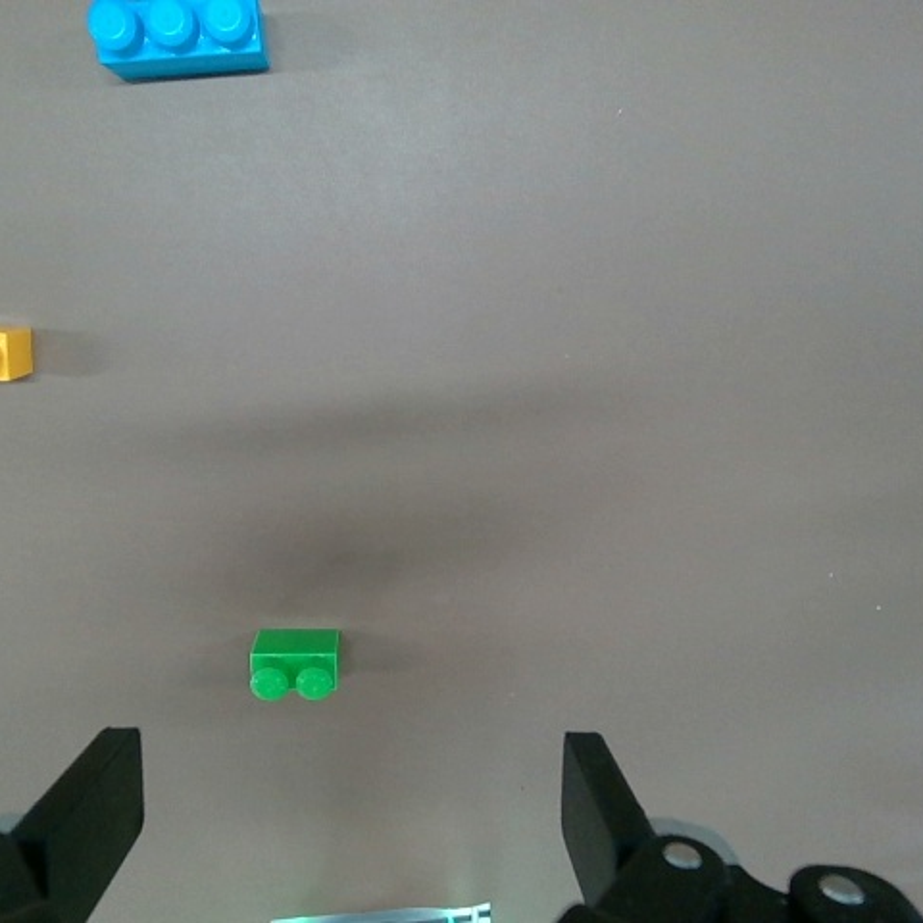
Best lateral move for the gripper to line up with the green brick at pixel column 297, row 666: left.
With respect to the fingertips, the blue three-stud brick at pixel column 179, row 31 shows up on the left side of the frame.
